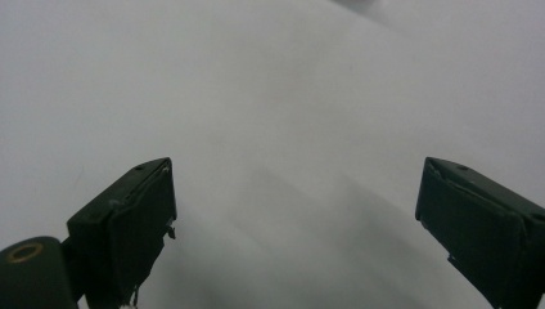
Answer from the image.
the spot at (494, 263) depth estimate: 6 centimeters
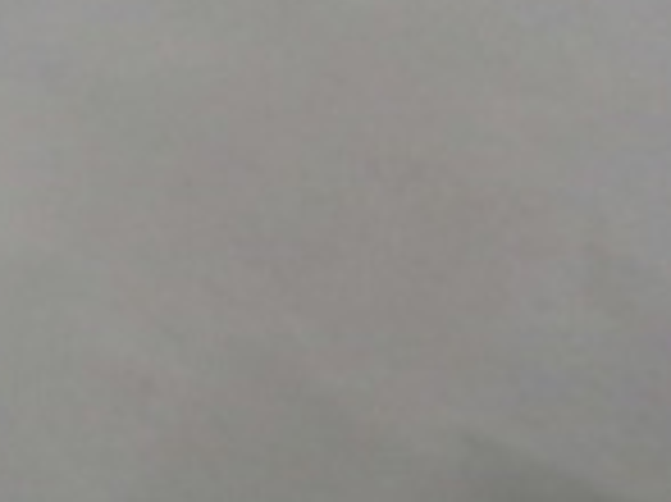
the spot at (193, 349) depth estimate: 14 centimeters
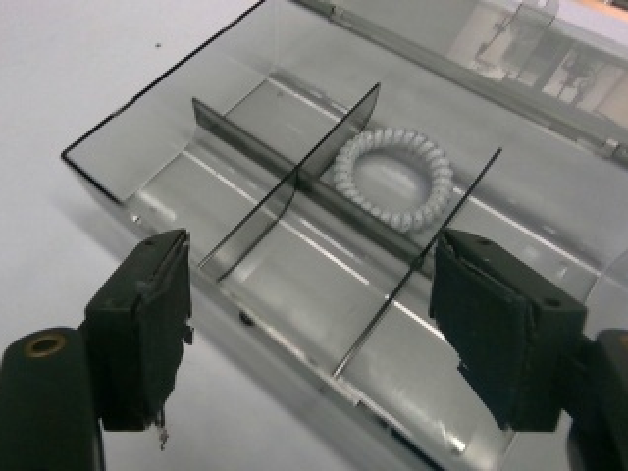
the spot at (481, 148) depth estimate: 19 centimeters
